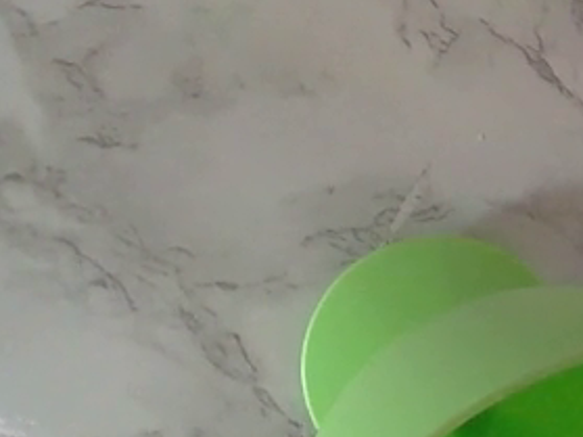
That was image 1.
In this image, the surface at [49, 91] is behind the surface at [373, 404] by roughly 5.6 inches.
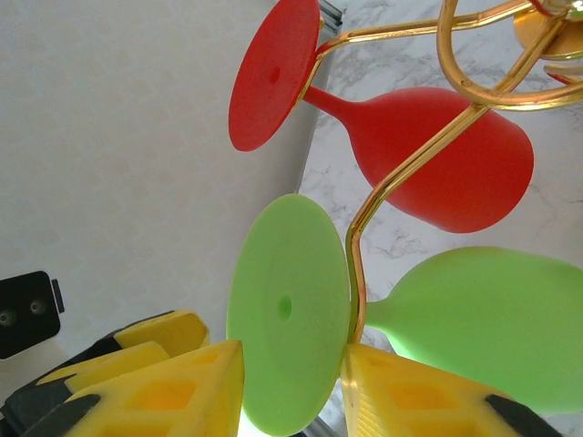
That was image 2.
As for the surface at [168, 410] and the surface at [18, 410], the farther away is the surface at [18, 410].
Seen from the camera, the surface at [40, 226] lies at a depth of 21.0 inches.
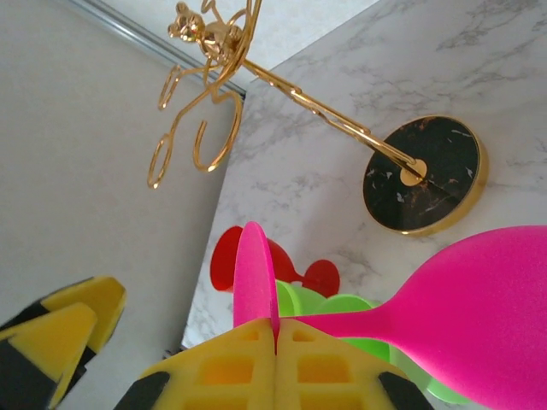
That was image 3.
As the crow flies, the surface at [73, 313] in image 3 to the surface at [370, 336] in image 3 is 7.2 inches.
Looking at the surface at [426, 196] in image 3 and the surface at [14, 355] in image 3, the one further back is the surface at [426, 196] in image 3.
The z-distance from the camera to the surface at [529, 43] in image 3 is 14.8 inches.
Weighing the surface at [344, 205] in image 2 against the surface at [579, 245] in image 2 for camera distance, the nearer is the surface at [579, 245] in image 2.
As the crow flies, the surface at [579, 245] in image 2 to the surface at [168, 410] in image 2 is 14.3 inches.
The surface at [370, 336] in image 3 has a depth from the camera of 4.8 inches.
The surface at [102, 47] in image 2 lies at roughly 21.6 inches from the camera.
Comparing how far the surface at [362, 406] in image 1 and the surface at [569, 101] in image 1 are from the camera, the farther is the surface at [569, 101] in image 1.
